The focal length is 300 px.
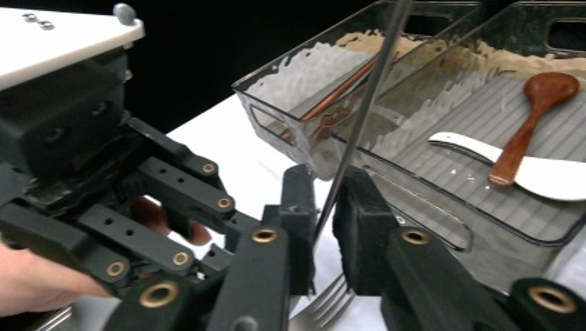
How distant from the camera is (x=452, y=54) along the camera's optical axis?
28.3 cm

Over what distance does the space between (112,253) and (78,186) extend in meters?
0.034

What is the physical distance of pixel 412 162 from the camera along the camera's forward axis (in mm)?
288

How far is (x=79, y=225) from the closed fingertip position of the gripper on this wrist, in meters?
0.098

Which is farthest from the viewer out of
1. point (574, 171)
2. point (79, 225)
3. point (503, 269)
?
point (574, 171)

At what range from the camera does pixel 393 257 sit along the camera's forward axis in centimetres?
6.6

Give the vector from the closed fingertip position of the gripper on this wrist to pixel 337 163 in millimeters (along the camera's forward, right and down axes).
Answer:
(186, 36, -9)

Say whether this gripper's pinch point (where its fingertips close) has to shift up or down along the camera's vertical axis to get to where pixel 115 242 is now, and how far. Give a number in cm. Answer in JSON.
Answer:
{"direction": "down", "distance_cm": 2.4}

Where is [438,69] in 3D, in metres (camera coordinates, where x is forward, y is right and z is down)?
(0.282, 0.138, -0.091)

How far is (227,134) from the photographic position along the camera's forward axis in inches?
17.12

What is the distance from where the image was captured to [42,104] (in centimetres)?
10.9

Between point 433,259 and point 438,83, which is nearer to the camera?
point 433,259

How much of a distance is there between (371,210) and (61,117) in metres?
0.118

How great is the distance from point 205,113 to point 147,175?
38.2cm

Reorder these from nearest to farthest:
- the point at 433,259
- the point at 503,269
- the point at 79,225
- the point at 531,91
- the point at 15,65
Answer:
1. the point at 433,259
2. the point at 15,65
3. the point at 79,225
4. the point at 503,269
5. the point at 531,91

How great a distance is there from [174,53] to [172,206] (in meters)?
0.697

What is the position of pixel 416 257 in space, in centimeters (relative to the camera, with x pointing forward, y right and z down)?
(6.2, 2.6, 1.9)

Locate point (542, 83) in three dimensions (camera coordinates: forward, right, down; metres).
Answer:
(0.289, 0.242, -0.080)

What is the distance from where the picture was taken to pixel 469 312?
48mm

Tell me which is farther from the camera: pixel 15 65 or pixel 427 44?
pixel 427 44

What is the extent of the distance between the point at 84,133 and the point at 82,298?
0.242 metres

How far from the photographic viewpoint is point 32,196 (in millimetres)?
119

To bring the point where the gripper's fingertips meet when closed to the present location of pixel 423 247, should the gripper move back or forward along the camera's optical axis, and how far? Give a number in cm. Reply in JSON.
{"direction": "back", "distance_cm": 4.7}

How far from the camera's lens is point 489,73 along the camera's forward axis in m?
0.337

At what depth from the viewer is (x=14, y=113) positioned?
0.338 feet

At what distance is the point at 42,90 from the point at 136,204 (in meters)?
0.078

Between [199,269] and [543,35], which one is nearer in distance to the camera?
[199,269]
